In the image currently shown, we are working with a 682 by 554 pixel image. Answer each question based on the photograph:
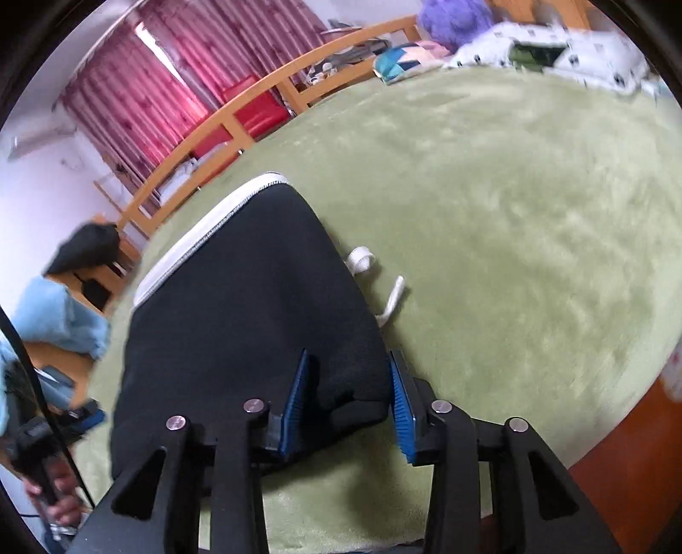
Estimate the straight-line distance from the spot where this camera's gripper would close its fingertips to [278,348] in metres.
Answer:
0.05

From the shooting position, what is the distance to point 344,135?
0.47 m

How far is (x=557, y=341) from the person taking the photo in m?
0.10

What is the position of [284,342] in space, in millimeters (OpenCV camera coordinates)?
(-38, 31, 156)

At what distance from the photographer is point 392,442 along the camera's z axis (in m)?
0.12

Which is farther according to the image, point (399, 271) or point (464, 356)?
point (399, 271)

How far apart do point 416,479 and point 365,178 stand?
0.31 metres

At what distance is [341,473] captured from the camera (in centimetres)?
12.3

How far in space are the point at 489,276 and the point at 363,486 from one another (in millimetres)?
143

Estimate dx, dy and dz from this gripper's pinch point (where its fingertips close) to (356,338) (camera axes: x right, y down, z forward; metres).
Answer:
(0.004, -0.012, 0.005)

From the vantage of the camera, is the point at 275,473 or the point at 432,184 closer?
the point at 275,473

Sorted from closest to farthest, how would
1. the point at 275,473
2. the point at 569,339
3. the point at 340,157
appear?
the point at 569,339 < the point at 275,473 < the point at 340,157

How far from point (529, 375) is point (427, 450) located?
79 mm

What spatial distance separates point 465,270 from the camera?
6.28 inches

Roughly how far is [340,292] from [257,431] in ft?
0.32

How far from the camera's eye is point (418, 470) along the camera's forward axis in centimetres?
10.6

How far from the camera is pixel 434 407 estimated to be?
7.8 centimetres

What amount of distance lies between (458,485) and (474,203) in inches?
7.89

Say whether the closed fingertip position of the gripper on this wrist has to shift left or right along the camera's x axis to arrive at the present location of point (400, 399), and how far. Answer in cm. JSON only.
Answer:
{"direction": "right", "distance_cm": 1.9}

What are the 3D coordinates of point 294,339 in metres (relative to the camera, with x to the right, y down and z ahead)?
(-0.031, 0.029, 0.153)

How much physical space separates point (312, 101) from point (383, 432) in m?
1.18

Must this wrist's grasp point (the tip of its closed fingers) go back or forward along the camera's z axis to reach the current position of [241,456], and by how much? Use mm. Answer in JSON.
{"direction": "back", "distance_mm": 74}

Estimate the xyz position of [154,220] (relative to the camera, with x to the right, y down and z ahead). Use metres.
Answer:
(-0.942, -0.348, 1.004)

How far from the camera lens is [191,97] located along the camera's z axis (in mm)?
1530

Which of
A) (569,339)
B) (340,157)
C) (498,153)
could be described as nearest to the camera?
(569,339)

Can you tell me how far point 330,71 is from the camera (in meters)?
1.32

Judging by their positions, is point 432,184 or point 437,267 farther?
point 432,184
